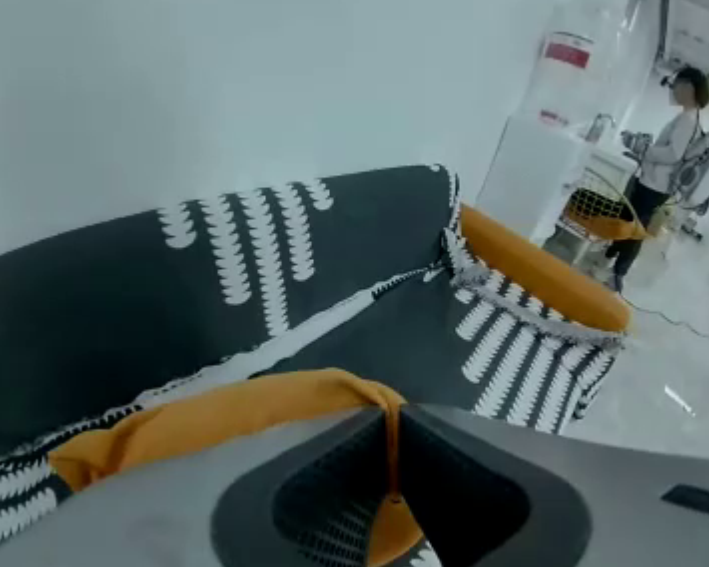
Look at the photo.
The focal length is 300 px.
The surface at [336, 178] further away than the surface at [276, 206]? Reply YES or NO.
YES.
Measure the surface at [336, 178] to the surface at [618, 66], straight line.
~107.1 centimeters.
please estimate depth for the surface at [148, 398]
~46.3 centimeters.
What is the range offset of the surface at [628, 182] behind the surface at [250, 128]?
~93.2 centimeters.
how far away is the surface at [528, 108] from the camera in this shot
~89.4 centimeters.
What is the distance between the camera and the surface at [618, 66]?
~65.8 centimeters.
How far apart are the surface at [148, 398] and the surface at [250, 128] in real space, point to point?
~48.4 centimeters.
